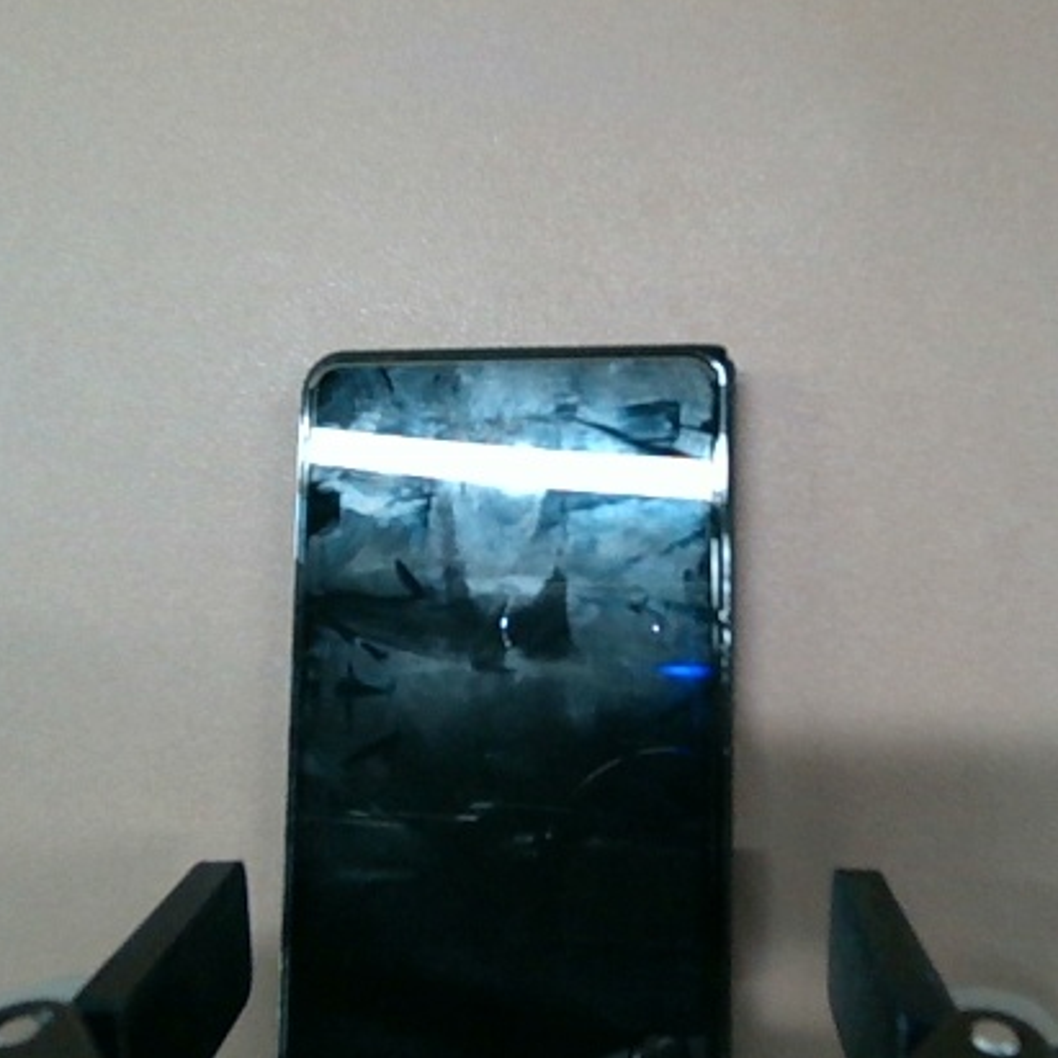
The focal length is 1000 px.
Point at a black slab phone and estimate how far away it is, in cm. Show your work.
Position in the image: (508, 928)
Opposite edges: (291, 745), (726, 748)
Apparent size = √((726 − 291)² + (748 − 745)²) = 435 px
Actual size ≈ 7.0 cm
Depth = focal length × actual size / apparent size = 1000 × 7.0 / 435 = 16.1 cm
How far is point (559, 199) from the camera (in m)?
0.178
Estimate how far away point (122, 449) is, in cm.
18.2
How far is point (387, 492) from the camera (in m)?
0.163
